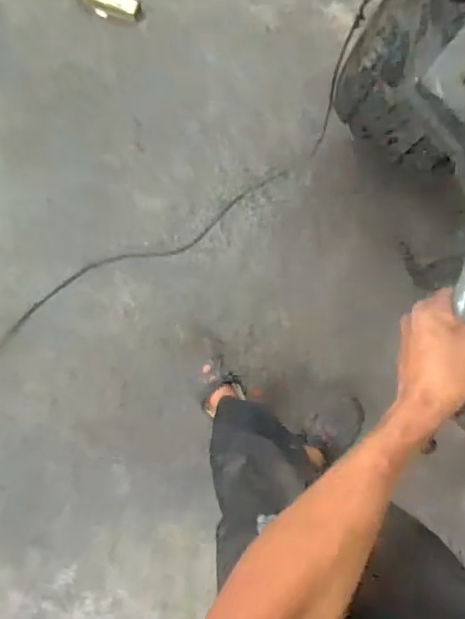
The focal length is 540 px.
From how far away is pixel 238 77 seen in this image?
130.1 centimetres

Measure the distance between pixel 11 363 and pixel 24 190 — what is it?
417mm

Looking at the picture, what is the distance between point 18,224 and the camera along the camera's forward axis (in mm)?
1308

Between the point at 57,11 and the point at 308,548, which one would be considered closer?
the point at 308,548

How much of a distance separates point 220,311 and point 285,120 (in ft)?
1.56

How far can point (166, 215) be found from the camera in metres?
1.31

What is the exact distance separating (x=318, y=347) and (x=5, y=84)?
98.7 centimetres

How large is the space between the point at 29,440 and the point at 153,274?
0.48 metres

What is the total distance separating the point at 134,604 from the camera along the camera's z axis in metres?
1.34

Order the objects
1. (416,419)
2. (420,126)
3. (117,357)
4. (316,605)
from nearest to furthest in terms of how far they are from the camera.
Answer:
1. (316,605)
2. (416,419)
3. (420,126)
4. (117,357)

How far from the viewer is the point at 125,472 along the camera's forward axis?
127.6 centimetres

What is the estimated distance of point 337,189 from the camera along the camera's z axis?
1.27 metres

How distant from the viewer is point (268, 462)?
2.710ft

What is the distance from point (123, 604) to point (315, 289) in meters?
0.92

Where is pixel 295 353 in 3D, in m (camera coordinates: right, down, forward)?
(0.153, 0.106, 1.306)

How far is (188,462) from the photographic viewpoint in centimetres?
129.8

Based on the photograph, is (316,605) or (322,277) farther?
(322,277)

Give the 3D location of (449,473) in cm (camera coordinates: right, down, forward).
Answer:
(54.1, 41.0, 134.2)

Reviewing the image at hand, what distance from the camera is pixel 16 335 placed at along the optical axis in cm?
129.8

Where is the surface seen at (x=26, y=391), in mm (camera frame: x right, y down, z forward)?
(-486, 194, 1272)

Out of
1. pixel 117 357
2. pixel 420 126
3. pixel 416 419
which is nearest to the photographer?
pixel 416 419

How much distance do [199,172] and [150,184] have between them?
122 millimetres

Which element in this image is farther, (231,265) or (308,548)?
(231,265)
